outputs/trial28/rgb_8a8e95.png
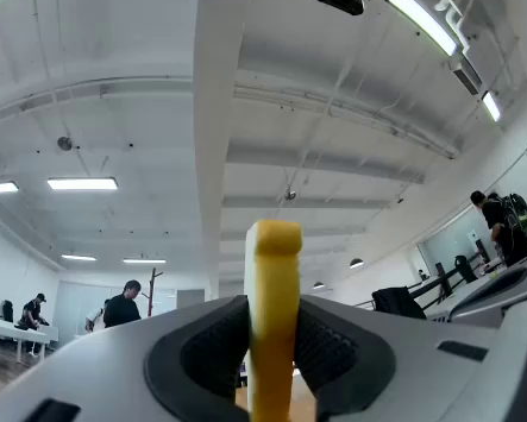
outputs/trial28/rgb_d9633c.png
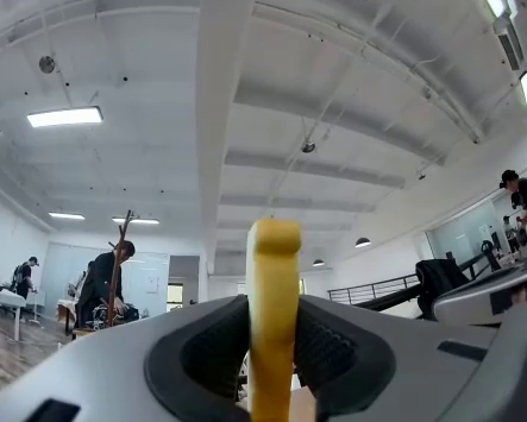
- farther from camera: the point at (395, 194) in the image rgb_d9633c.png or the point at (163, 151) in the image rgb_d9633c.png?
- The point at (395, 194) in the image rgb_d9633c.png.
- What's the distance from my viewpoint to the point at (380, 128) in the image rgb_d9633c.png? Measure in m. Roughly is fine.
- 3.0 metres.
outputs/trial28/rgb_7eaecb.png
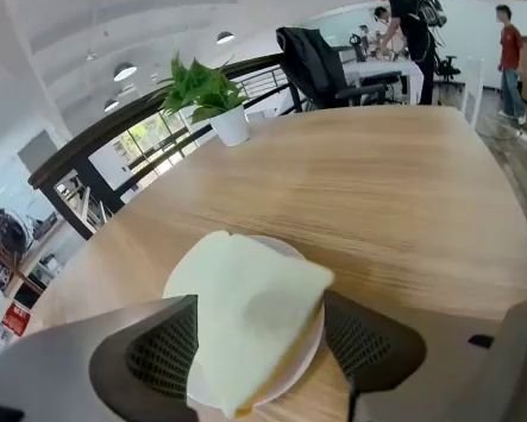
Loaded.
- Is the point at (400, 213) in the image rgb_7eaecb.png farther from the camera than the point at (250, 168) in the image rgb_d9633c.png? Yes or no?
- No.
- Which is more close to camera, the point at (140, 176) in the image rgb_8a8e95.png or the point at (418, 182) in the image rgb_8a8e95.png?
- The point at (140, 176) in the image rgb_8a8e95.png.
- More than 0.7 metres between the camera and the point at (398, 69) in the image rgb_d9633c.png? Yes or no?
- Yes.
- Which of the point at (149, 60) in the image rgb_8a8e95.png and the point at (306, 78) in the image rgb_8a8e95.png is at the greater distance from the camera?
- The point at (306, 78) in the image rgb_8a8e95.png.
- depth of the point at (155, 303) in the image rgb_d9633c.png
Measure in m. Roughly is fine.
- 4.4 metres.
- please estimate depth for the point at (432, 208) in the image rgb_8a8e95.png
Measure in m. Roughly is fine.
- 4.8 metres.
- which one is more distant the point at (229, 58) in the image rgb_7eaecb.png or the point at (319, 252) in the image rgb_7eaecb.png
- The point at (229, 58) in the image rgb_7eaecb.png.
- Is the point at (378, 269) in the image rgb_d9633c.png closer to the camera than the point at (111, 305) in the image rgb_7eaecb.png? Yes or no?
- No.
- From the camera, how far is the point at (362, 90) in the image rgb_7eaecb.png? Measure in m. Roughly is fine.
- 0.7 metres.
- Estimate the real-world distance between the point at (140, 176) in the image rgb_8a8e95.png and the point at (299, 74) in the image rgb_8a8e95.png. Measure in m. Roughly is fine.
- 3.2 metres.
